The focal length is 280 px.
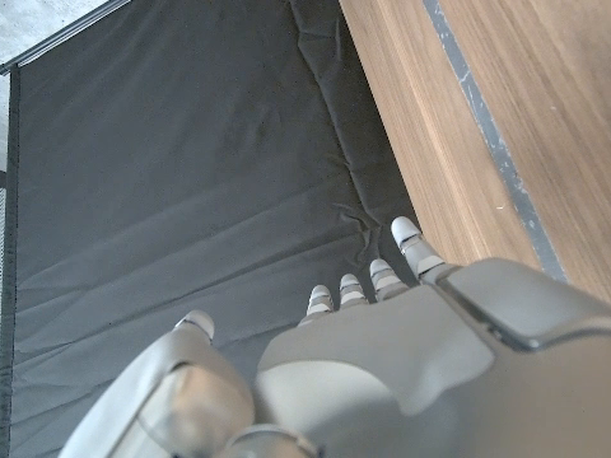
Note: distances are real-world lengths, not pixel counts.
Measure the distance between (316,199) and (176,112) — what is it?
14.42 inches

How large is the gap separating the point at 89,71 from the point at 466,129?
2.868 ft

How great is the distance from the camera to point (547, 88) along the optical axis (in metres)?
0.15

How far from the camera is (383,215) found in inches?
19.23

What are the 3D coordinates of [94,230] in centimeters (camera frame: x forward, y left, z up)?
(59.9, 43.8, -0.4)

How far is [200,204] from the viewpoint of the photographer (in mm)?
555

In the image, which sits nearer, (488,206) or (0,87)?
(488,206)

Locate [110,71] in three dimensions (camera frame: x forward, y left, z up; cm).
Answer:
(70.6, 47.3, 35.0)

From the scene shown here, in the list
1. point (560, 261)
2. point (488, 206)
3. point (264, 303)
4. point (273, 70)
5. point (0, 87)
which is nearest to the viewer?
point (560, 261)

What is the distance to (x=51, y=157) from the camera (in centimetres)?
68.2

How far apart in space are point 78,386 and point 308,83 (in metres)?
0.68

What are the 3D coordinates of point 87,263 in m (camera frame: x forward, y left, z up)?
(0.583, 0.442, -0.066)

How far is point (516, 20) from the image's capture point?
0.16m

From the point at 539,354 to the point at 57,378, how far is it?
737mm

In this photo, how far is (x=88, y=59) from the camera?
2.421 feet

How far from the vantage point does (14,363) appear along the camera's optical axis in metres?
0.56

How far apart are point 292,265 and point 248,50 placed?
44.0 cm

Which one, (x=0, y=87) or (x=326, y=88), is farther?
(x=0, y=87)

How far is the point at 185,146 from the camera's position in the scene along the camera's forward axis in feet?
1.96

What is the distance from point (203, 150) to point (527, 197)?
1.794 ft

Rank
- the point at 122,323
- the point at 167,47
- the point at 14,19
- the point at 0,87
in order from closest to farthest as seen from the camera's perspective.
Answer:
the point at 122,323, the point at 167,47, the point at 14,19, the point at 0,87

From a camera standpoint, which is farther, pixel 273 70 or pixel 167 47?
pixel 167 47

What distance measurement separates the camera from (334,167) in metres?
0.52
